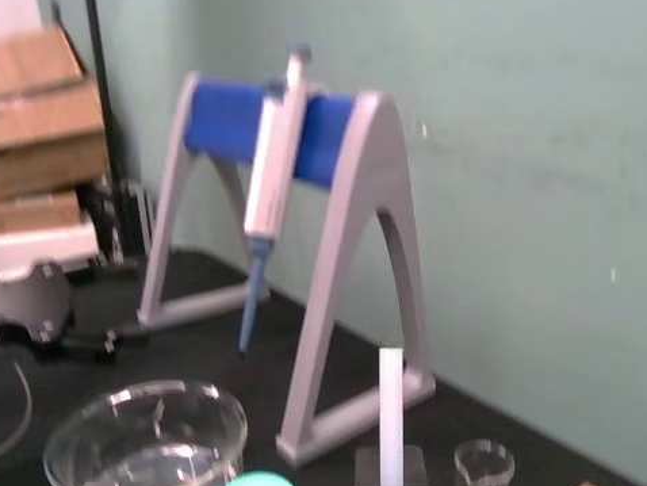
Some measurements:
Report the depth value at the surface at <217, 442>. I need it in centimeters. 30.0
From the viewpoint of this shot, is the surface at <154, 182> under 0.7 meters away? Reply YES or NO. NO
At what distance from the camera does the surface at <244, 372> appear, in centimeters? 53.3
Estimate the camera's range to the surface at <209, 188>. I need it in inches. 58.6
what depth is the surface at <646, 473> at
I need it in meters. 0.638
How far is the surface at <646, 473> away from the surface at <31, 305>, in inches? 28.1
